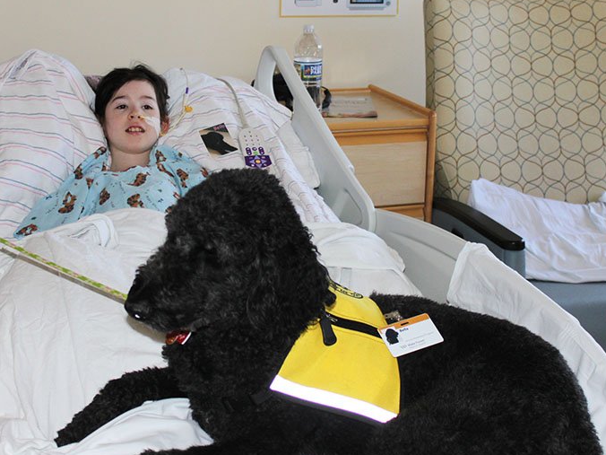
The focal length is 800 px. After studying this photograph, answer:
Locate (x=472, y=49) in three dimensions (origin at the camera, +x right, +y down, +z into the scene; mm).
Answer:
(616, -644, 2922)

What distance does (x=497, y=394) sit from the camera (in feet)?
4.09

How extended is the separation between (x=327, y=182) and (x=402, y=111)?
574mm

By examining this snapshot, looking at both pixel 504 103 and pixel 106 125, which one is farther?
pixel 504 103

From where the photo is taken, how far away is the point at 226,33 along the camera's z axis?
3.00 meters

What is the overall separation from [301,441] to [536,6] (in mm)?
2273

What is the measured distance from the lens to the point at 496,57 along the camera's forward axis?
2.96m

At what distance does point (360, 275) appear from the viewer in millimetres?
1882

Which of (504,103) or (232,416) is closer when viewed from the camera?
(232,416)

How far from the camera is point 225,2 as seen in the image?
2.97 metres

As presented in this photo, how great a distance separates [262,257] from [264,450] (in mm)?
312

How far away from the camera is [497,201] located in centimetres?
281

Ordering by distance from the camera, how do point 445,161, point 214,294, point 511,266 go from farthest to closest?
1. point 445,161
2. point 511,266
3. point 214,294

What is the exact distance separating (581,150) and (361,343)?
6.47 feet

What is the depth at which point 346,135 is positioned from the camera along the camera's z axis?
8.99 ft

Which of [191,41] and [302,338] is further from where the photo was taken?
[191,41]

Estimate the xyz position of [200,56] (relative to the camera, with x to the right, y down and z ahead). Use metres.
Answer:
(-0.39, -0.64, 2.99)

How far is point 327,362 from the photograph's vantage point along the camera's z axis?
1.30 metres

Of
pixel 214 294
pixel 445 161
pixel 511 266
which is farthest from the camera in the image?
pixel 445 161

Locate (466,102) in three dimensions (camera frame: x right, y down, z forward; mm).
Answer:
(592, -452, 2917)

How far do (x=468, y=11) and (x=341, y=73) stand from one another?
0.56m

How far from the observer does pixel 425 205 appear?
2.88 meters

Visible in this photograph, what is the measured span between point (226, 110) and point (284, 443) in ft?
4.89
